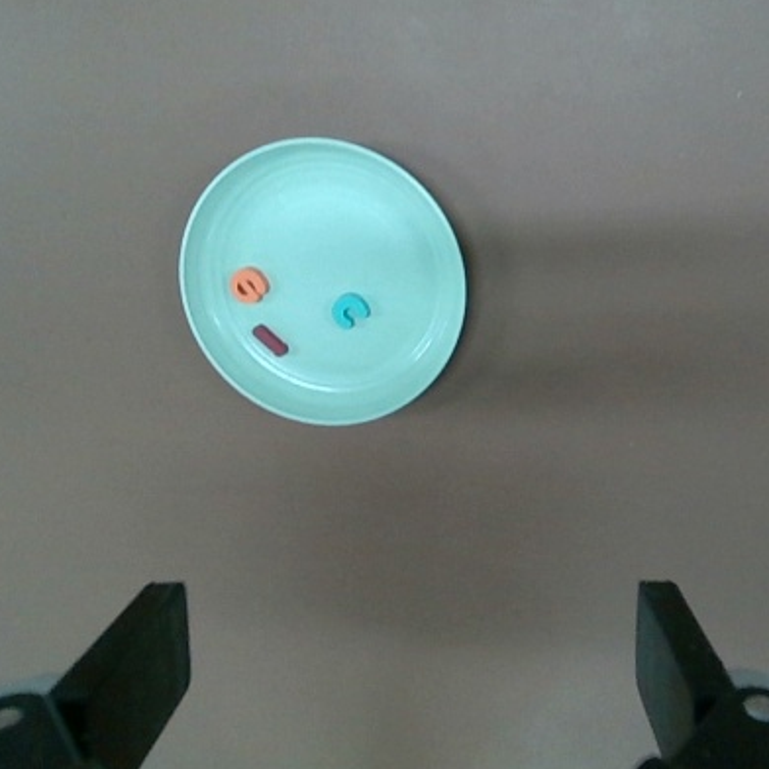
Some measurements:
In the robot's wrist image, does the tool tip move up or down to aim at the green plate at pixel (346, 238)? Up
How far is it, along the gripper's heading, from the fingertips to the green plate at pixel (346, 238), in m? 0.363 m
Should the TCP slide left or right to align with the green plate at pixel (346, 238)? Left
